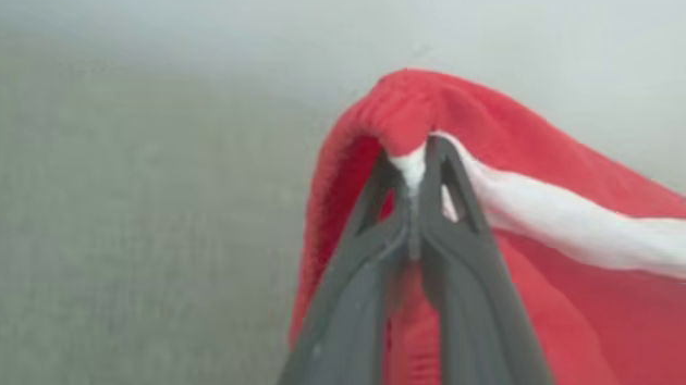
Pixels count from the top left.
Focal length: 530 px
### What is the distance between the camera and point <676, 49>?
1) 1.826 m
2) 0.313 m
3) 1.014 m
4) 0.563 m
4

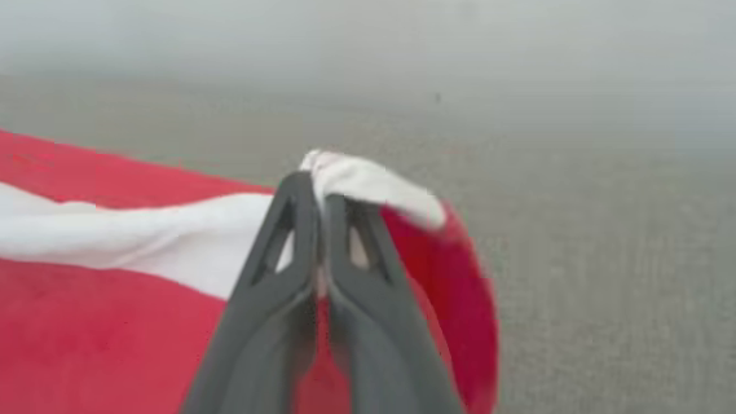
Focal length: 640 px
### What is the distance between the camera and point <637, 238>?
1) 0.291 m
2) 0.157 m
1

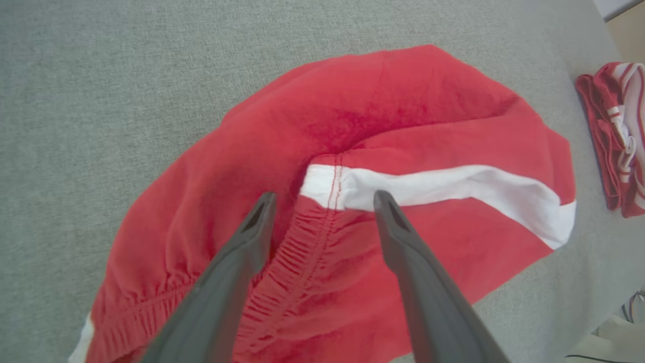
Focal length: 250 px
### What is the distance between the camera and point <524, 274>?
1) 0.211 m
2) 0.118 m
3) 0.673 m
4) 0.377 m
1

